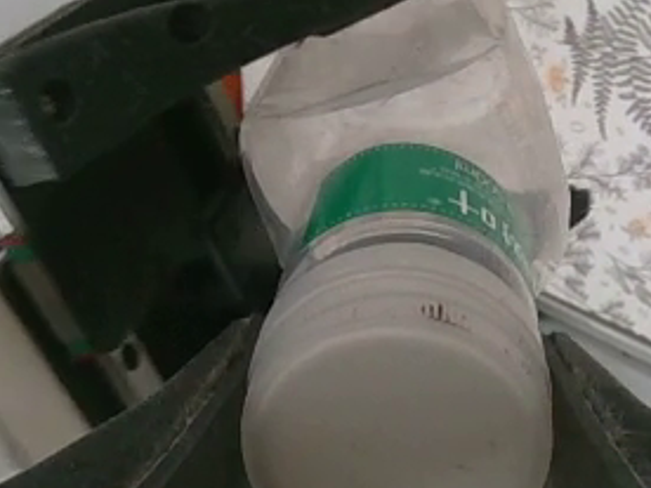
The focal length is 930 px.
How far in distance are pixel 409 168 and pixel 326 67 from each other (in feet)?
0.15

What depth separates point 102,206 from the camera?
197 millimetres

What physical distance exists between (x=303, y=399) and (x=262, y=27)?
9.4 centimetres

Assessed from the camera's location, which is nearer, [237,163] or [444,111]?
[444,111]

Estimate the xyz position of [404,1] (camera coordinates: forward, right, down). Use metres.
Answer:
(0.210, 0.018, -0.056)

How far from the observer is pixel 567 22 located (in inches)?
19.73

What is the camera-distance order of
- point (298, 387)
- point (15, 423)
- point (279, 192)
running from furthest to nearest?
point (279, 192)
point (15, 423)
point (298, 387)

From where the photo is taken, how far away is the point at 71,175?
0.574 feet

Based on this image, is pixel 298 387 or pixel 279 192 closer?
pixel 298 387

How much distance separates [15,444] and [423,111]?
10.5 centimetres

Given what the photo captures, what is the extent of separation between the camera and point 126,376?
20.6 cm

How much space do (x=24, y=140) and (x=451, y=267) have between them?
8.1cm

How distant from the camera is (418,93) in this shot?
20.2cm

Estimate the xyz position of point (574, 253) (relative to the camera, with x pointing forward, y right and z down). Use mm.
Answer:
(539, 148, 5)

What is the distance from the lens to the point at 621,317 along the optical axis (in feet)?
1.71

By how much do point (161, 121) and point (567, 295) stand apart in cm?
38.8

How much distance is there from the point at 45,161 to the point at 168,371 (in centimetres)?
7.4

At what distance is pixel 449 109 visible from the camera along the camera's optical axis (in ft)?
0.65

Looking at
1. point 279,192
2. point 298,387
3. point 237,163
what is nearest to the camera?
point 298,387

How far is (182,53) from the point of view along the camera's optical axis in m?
0.18

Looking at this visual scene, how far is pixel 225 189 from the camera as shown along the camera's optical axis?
23.5 centimetres

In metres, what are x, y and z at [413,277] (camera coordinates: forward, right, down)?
(0.132, 0.013, 0.005)
